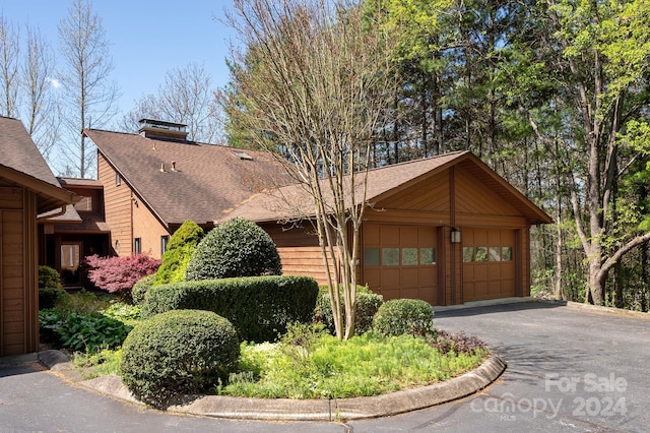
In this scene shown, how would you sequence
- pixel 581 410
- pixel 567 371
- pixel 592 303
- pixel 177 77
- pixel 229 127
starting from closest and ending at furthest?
1. pixel 581 410
2. pixel 567 371
3. pixel 229 127
4. pixel 592 303
5. pixel 177 77

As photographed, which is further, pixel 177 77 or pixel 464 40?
pixel 177 77

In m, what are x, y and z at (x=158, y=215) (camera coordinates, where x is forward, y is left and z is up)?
(15.77, 5.37, 0.02)

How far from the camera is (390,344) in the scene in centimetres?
694

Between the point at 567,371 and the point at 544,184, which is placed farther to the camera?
the point at 544,184

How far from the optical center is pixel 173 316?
5.82 meters

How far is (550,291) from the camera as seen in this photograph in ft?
82.2

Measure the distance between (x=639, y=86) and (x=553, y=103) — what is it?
4.95 meters

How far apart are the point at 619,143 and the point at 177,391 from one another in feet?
51.5

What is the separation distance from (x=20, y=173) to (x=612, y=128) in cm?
1729

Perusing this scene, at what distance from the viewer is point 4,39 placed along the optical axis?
83.2ft

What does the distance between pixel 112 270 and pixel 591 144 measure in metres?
16.6

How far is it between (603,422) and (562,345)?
167 inches

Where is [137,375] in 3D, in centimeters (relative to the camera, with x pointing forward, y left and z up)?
(536, 206, -175)

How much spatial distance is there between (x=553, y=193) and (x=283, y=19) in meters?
20.1

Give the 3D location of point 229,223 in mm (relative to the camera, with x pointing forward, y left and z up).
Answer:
(9391, 1849, -127)

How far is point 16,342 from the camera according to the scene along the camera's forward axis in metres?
7.72

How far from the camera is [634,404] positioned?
216 inches

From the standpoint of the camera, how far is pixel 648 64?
1492cm

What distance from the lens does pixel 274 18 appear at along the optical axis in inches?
273

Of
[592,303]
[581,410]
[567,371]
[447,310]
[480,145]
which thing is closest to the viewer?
[581,410]

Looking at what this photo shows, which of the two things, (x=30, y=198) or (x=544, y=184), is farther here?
(x=544, y=184)

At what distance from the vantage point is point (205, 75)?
102 ft
